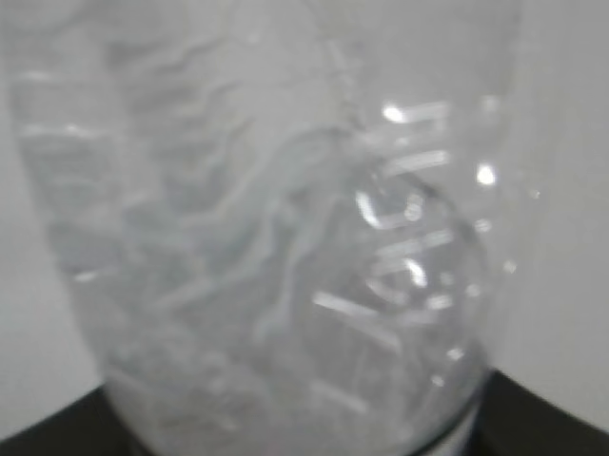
Q: Which is closer: the surface at (x=23, y=214), the surface at (x=9, y=365)?
A) the surface at (x=9, y=365)
B) the surface at (x=23, y=214)
A: A
Q: Is the surface at (x=5, y=248) out past 300 mm from the camera?
A) Yes
B) No
A: B
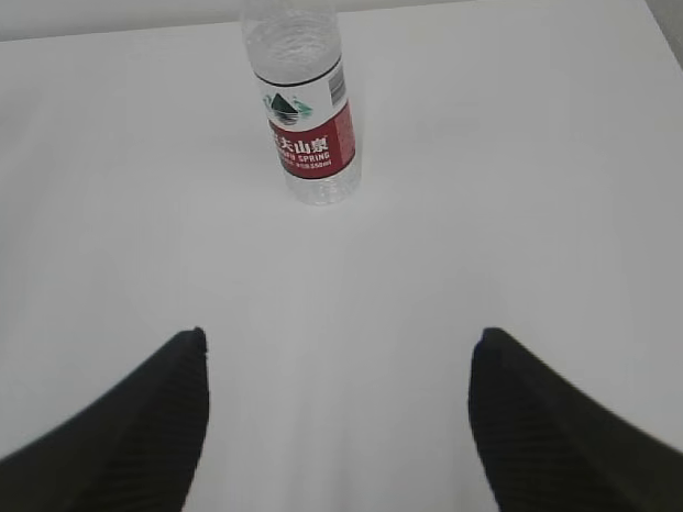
Q: Which is closer: the surface at (x=394, y=77), the surface at (x=64, y=346)?
A) the surface at (x=394, y=77)
B) the surface at (x=64, y=346)
A: B
Q: Is the surface at (x=312, y=452) out past 210 mm from the camera?
A) No
B) Yes
A: B
